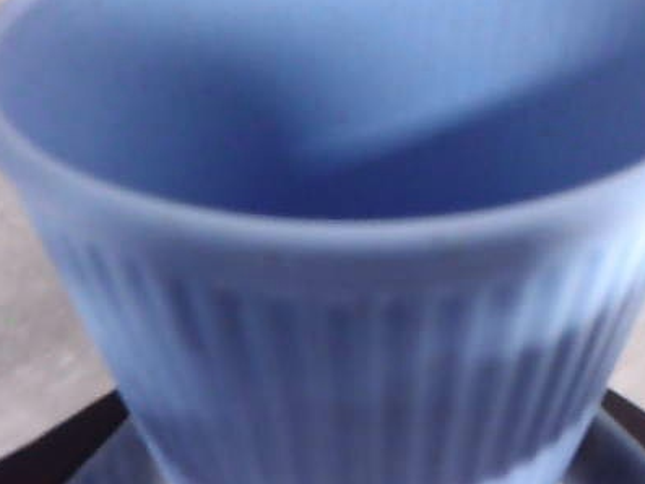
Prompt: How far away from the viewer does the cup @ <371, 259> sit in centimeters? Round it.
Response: 5 centimetres

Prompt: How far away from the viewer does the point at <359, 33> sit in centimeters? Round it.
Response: 12 centimetres

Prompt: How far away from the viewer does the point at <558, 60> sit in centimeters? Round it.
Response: 11 centimetres

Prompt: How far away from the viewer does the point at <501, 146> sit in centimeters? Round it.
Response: 12 centimetres

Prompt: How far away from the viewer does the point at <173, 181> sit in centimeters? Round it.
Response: 11 centimetres

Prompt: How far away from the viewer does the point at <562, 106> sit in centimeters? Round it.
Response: 11 centimetres

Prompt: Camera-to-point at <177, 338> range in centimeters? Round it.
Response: 7 centimetres

